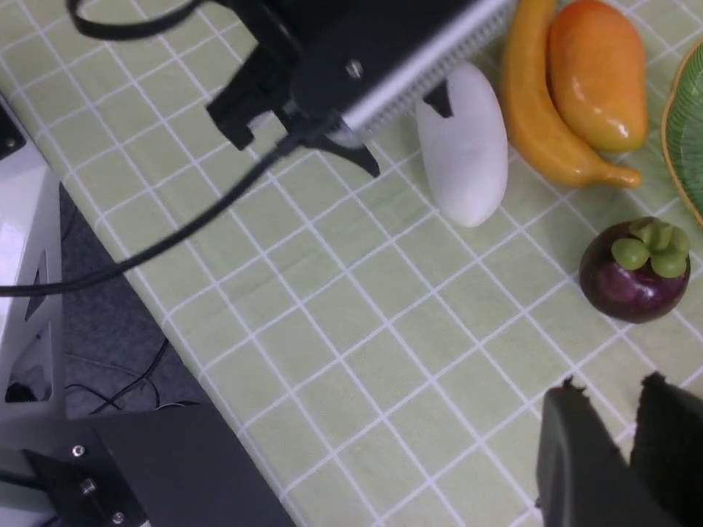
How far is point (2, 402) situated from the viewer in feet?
1.791

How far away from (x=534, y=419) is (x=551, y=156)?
7.14 inches

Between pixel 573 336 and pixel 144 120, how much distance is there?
359 mm

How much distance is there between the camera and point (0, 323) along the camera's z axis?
1.727 feet

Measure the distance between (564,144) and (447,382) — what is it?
0.605ft

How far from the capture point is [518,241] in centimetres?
46.8

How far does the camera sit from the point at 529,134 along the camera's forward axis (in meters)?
0.471

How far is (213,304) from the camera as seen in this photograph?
458mm

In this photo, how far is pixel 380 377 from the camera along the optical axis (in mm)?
432

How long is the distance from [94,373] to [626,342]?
3.505ft

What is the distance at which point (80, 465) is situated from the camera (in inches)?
16.54

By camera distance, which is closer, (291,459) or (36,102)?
(291,459)

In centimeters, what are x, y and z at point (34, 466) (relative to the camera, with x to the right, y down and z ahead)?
(-17.5, 11.2, 36.6)

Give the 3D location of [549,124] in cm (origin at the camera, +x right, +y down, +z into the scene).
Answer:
(13.9, -9.7, 46.8)

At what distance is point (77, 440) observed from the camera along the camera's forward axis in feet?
1.408

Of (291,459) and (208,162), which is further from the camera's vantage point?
(208,162)

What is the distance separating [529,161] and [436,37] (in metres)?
0.274

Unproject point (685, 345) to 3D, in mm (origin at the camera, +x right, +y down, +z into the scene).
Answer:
(217, 54, 433)

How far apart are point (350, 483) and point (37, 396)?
34.7 centimetres

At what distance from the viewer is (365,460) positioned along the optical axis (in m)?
0.411
